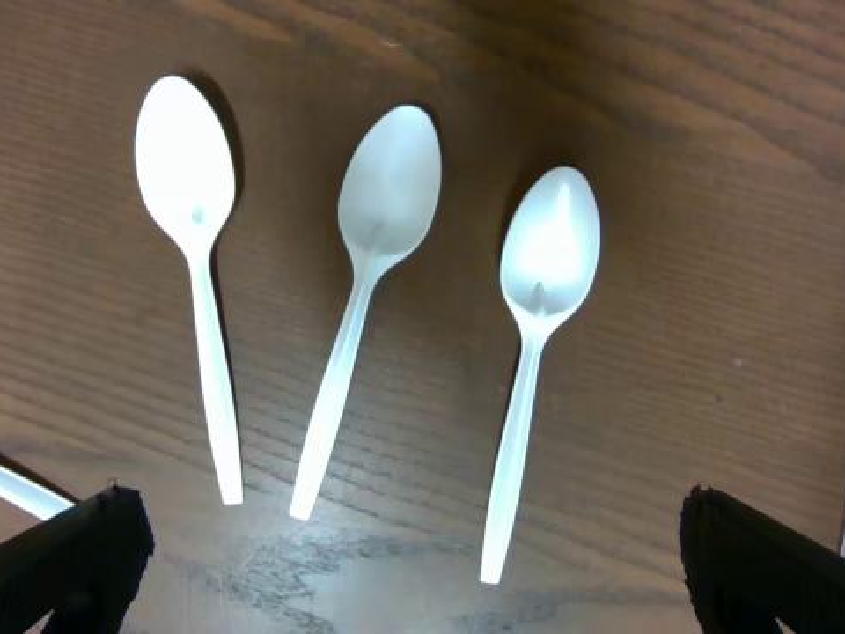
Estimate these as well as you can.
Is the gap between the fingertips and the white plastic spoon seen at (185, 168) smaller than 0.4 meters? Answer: yep
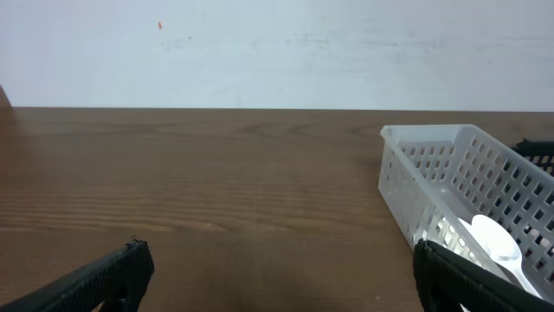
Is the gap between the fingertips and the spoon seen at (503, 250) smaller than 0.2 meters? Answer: nope
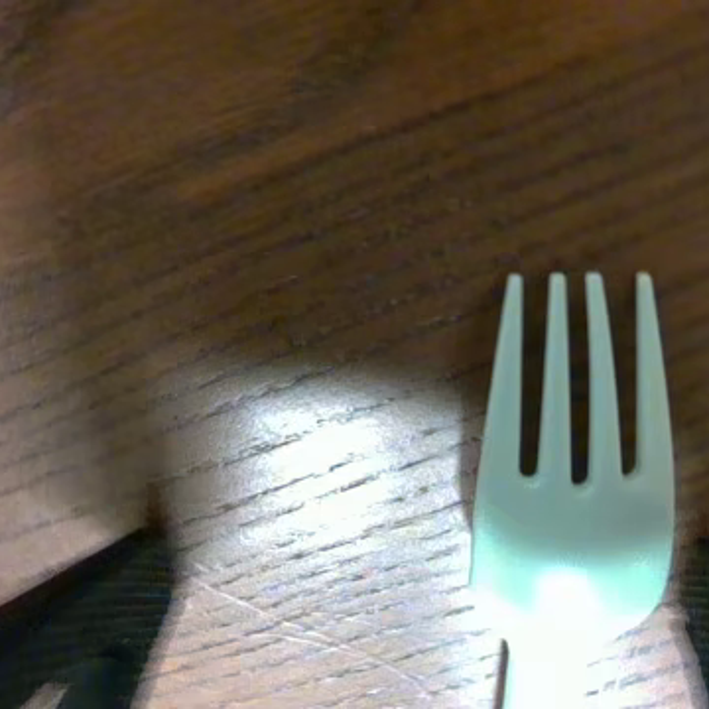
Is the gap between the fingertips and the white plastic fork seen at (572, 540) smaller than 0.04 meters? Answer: yep
